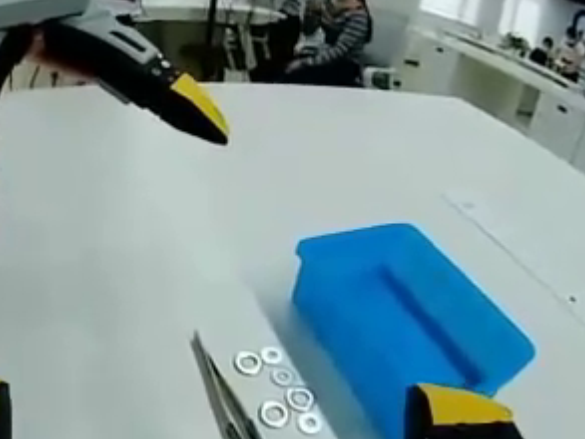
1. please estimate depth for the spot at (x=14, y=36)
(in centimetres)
~18.6 cm
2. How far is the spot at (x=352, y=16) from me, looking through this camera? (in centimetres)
~207.9 cm
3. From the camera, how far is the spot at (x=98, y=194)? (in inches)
~15.4 in
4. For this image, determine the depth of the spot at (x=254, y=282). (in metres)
~0.339 m
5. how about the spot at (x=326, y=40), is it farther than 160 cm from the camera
yes
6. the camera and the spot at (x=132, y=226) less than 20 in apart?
yes
